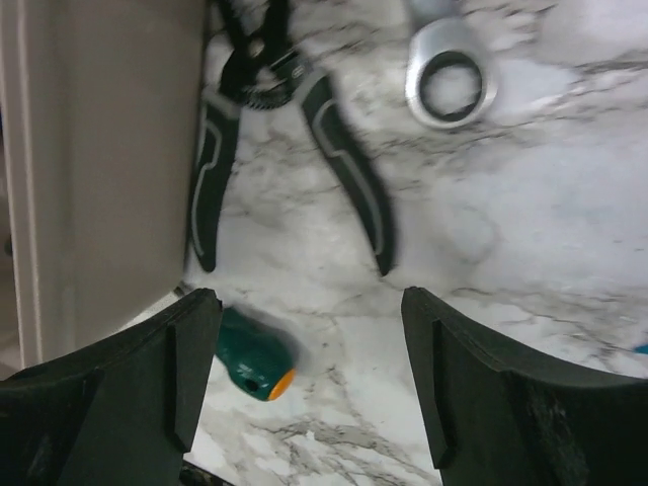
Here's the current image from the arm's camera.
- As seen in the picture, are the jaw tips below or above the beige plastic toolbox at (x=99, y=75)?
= Below
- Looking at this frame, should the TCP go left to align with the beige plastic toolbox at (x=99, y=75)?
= Yes
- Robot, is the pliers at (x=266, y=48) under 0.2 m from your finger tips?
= Yes
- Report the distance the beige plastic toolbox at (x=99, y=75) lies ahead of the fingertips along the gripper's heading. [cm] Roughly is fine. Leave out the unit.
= 6
